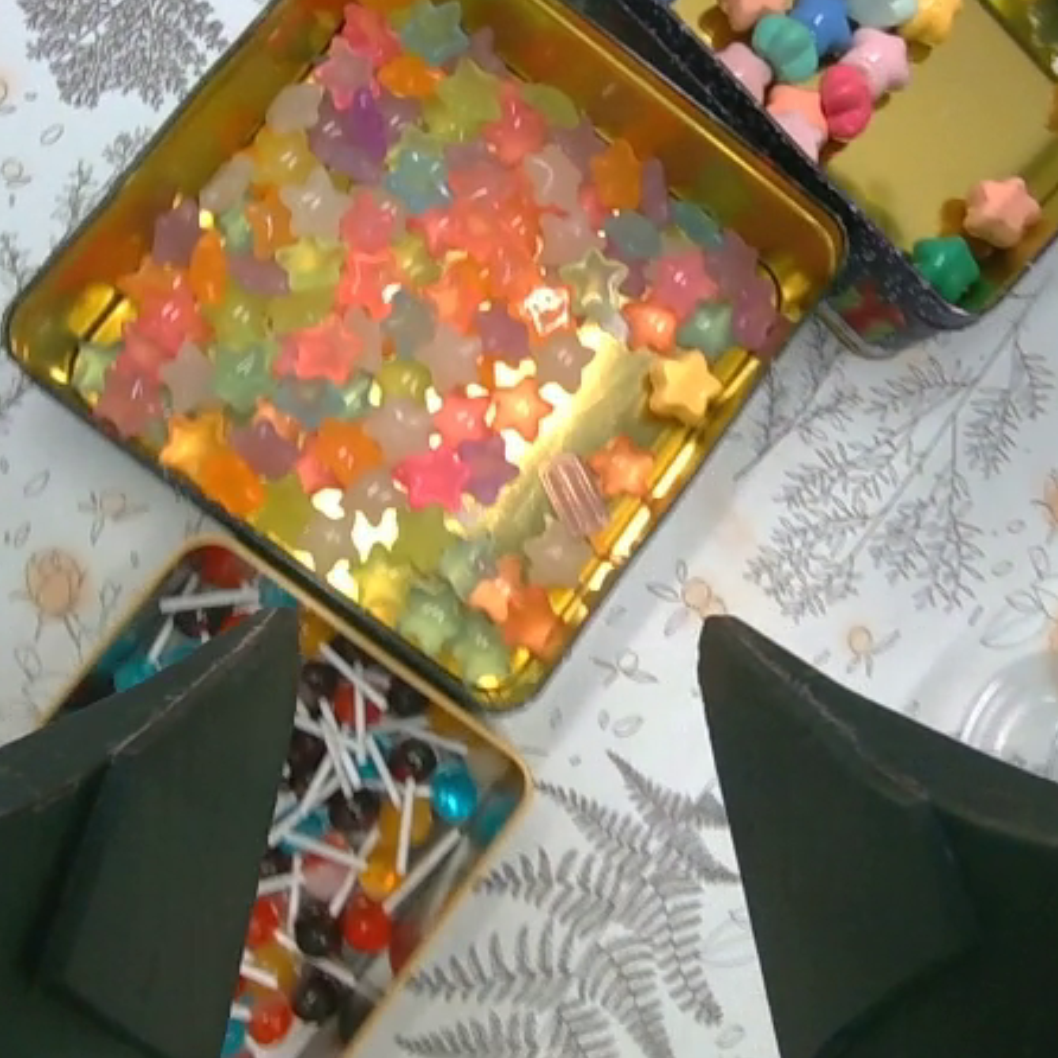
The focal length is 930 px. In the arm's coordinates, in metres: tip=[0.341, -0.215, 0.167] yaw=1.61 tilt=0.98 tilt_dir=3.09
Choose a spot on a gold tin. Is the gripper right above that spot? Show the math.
Gold tin: at (553, 48)
Spot straight below the gripper: (445, 623)
Error right in the image ≈ 0.029 m
Error up in the image ≈ 0.172 m
Image right, in the arm's axes = (cos(yaw), sin(yaw)) = (cos(1.61), sin(1.61)) = (-0.039, 0.999)
Image up, in the arm's axes = (-sin(yaw), cos(yaw)) = (-0.999, -0.039)
Move = error right · image right + error up · image up = 0.029 · (-0.039, 0.999) + 0.172 · (-0.999, -0.039) = (-0.173, 0.022) m
Goal = tip + move = (0.341, -0.215) + (-0.173, 0.022) = (0.168, -0.193) m
Distance to move = √((-0.173)² + 0.022²) = 0.174 m
Lined up (within 0.02 m)? 0.174 ≥ 0.02, so no
